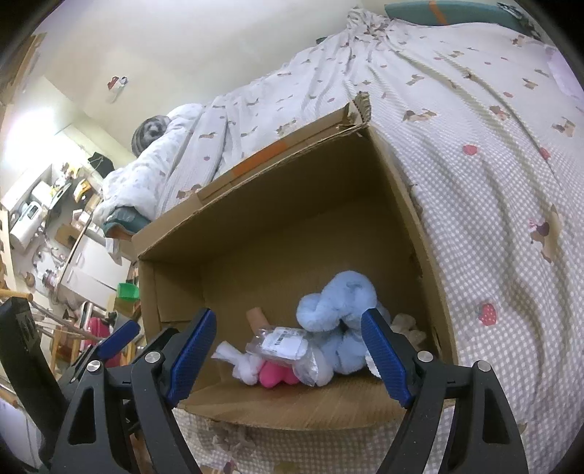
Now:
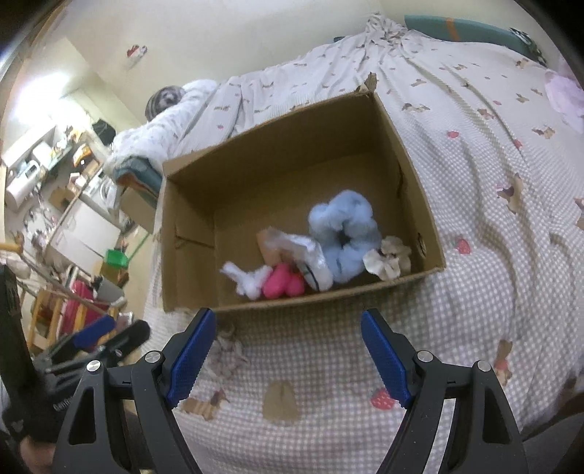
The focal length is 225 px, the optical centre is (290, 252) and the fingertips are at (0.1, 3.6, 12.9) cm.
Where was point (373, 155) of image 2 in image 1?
[375, 201]
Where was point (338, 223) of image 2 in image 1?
[332, 323]
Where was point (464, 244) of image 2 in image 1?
[490, 310]
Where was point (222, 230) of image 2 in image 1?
[213, 302]
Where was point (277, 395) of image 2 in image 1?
[284, 473]
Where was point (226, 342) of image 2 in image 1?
[231, 427]
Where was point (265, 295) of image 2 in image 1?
[262, 383]
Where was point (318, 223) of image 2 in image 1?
[308, 326]
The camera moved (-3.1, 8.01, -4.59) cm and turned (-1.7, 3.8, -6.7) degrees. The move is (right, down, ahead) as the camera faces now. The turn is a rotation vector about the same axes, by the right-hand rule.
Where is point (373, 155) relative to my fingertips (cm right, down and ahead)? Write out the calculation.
Same point in image 1: (375, 201)
Lens distortion: too large to triangulate
Estimated depth ≈ 26.4 cm
Right of the camera ≈ 11.0 cm
Down from the camera ≈ -12.9 cm
From the fingertips = (right, down, depth) − fingertips = (11.0, -12.9, 26.4) − (0.1, 3.6, 12.9) = (10.9, -16.5, 13.5) cm
Between the fingers? no
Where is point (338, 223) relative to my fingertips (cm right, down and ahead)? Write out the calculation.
Same point in image 1: (332, 323)
Lens distortion: small
With the camera's turn undone = (332, 323) rotated by (1.7, -3.8, 6.7) degrees = (308, 319)
Parallax in y = 319 − 223 = 96 px
Pixels from centre = 319 − 252 = 67 px
Depth = (focal length × move down − pixels from centre × move ahead) / parallax = (225 × 8.01 − 67 × (-4.59)) / 96 = (1802.25 − (-307.53)) / 96 = 2109.78 / 96 = 22.0 cm
Right of the camera = (x − centre x) × depth / focal length = (338 − 290) × 22.0 / 225 = 4.7 cm
Down from the camera = (y − centre y) × depth / focal length = (223 − 252) × 22.0 / 225 = -2.8 cm
From the fingertips = (right, down, depth) − fingertips = (4.7, -2.8, 22.0) − (0.1, 3.6, 12.9) = (4.6, -6.4, 9.1) cm
Between the fingers? no
